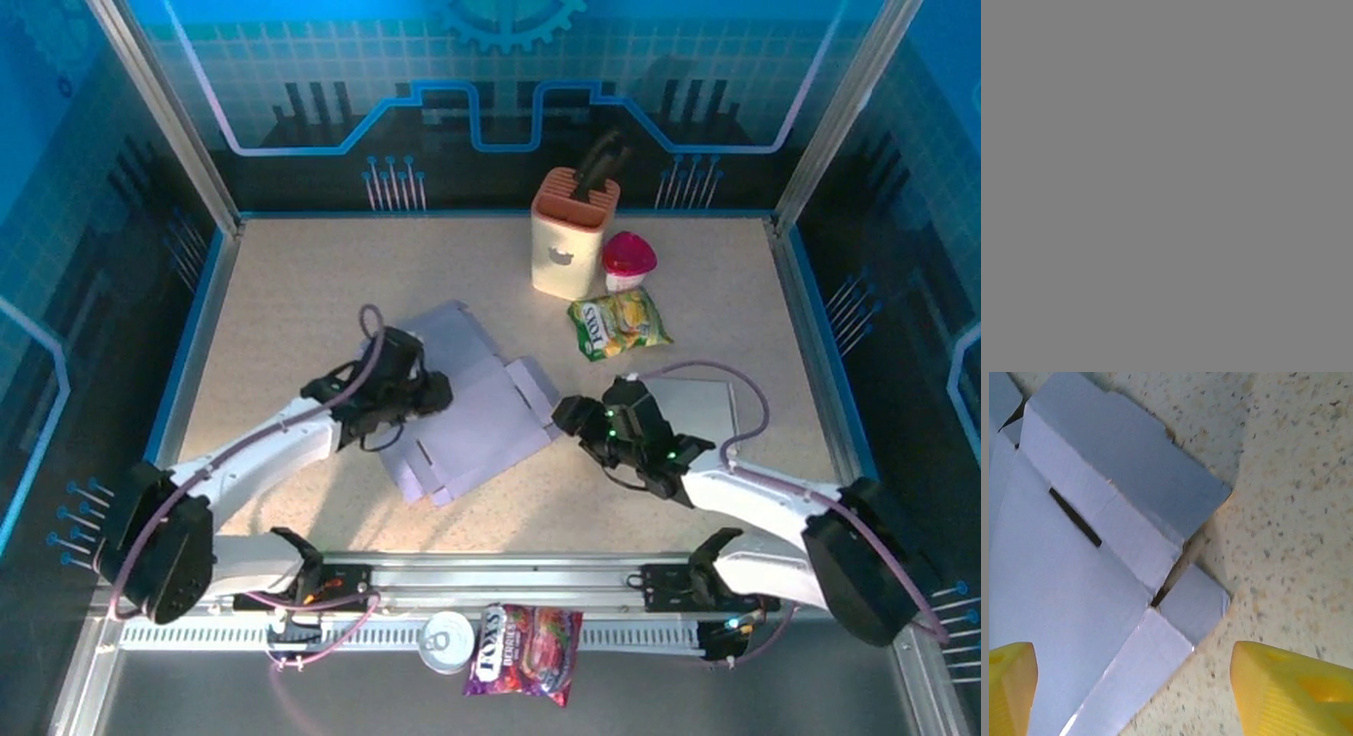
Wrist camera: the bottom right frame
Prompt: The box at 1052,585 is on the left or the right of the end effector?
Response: Left for the box at 1052,585.

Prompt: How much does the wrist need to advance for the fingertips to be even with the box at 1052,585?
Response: 4.0 inches or so.

